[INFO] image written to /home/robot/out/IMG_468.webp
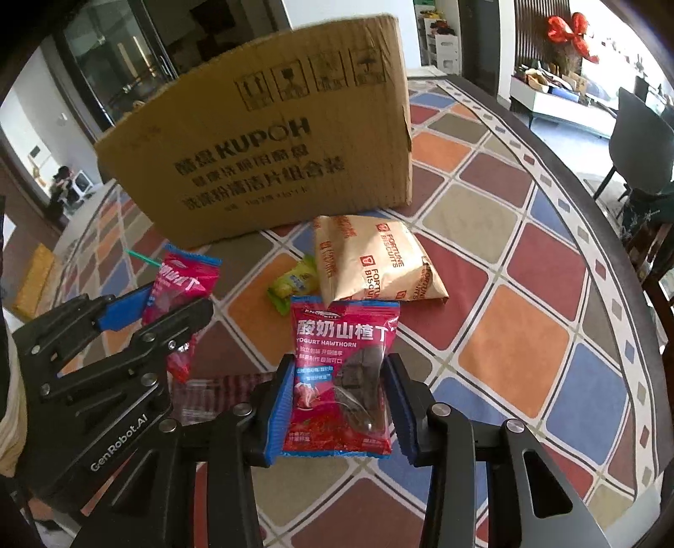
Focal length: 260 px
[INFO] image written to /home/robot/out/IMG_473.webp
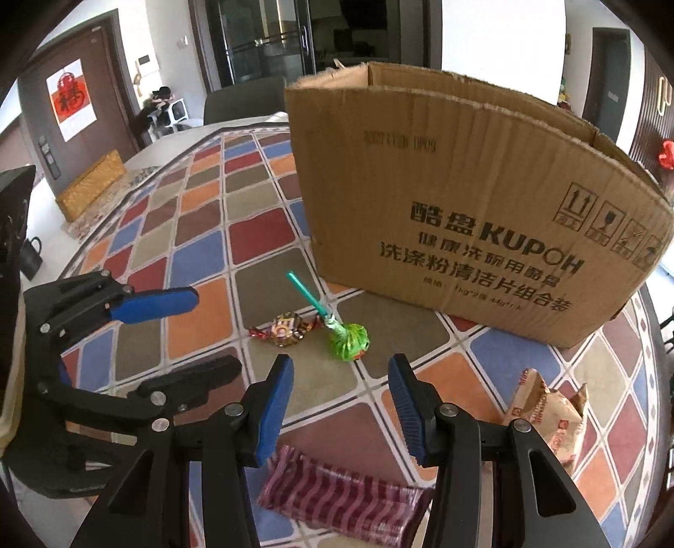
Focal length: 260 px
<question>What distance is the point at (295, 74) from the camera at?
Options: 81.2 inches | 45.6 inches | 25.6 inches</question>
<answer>45.6 inches</answer>
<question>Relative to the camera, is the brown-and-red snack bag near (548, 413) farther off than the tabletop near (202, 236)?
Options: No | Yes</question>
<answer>No</answer>
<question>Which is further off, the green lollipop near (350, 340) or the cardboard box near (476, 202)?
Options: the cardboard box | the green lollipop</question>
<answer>the green lollipop</answer>
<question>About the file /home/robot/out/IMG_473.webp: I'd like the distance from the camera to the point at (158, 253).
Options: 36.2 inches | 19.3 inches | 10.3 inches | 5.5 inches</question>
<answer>10.3 inches</answer>
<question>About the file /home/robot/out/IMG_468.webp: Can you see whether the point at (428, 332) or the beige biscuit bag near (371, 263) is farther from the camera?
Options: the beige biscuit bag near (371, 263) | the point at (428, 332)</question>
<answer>the point at (428, 332)</answer>
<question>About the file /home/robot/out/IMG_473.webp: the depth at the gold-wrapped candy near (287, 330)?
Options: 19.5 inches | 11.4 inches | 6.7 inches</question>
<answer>6.7 inches</answer>
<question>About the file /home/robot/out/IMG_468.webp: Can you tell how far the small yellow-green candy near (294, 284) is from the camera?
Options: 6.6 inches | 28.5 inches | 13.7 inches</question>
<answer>6.6 inches</answer>
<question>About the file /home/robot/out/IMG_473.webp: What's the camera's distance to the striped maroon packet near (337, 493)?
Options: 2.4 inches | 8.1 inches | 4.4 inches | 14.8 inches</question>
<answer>4.4 inches</answer>
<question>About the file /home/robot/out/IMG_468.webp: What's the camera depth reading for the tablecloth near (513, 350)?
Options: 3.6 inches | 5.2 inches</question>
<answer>5.2 inches</answer>
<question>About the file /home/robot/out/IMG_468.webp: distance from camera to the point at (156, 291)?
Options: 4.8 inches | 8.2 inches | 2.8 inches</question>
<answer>4.8 inches</answer>
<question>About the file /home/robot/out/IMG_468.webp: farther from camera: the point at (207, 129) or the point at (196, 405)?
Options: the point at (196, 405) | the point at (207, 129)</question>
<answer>the point at (196, 405)</answer>
